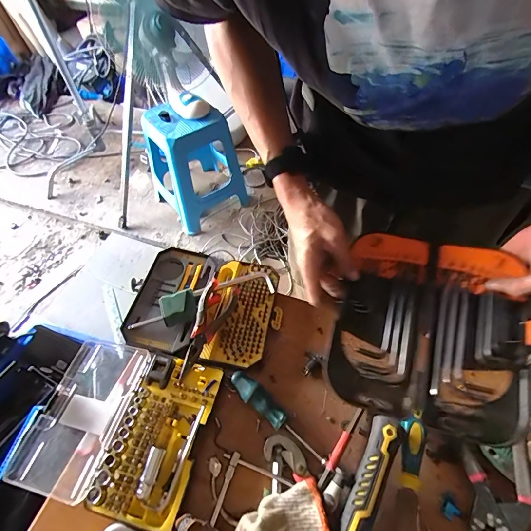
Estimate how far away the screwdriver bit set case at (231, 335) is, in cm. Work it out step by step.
Edges: (137, 294), (271, 320)
Real size across the line of sight ~ 21.8 cm
Size in pixels = sqrt((271 - 137)**2 + (320 - 294)**2) = 136 px
Focal length ~ 330 px
Depth = focal length * real size / size in pixels = 330 * 21.8 / 136 = 52.9 cm
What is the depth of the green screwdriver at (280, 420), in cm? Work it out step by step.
Edges: (232, 375), (326, 460)
Real size across the line of sight ~ 16.6 cm
Size in pixels = sqrt((326 - 232)**2 + (460 - 375)**2) = 127 px
Depth = focal length * real size / size in pixels = 330 * 16.6 / 127 = 43.1 cm
